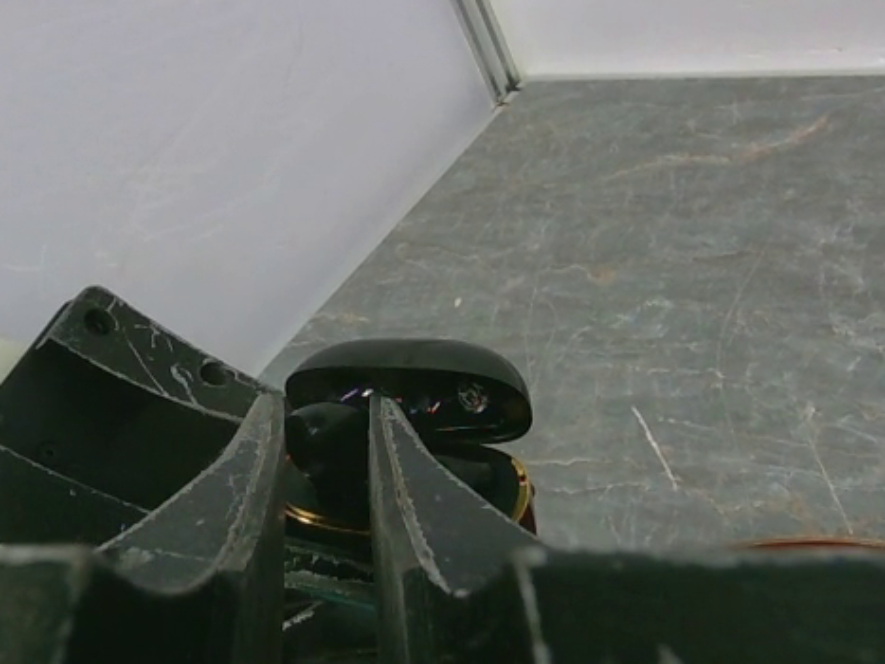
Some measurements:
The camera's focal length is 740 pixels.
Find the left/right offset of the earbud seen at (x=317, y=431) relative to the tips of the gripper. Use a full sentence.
I need to move sideways to line up with the earbud seen at (x=317, y=431), and the move is 0.3 centimeters left.
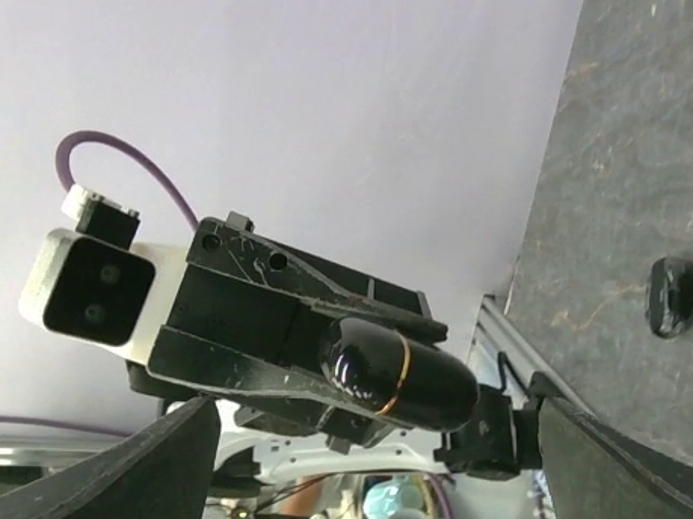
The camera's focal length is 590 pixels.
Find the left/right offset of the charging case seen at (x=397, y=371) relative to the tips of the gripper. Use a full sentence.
I need to move sideways to line up with the charging case seen at (x=397, y=371), and the move is 0.5 centimeters right.
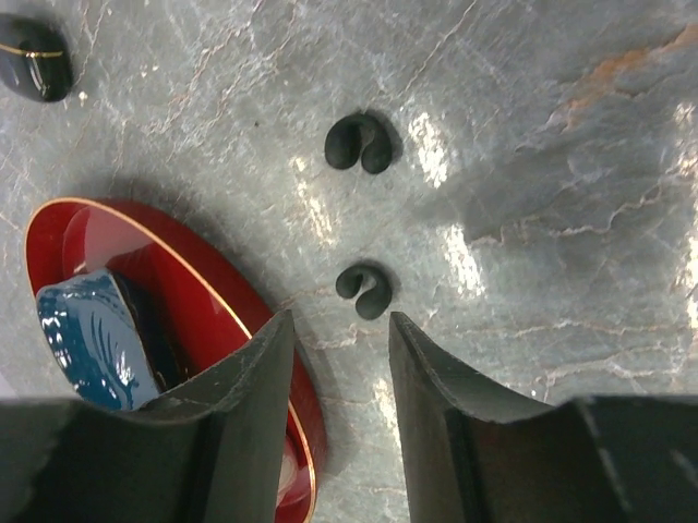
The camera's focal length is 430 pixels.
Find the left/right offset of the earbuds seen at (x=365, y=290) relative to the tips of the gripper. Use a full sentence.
I need to move sideways to line up with the earbuds seen at (x=365, y=290), and the move is 1.1 centimeters right.
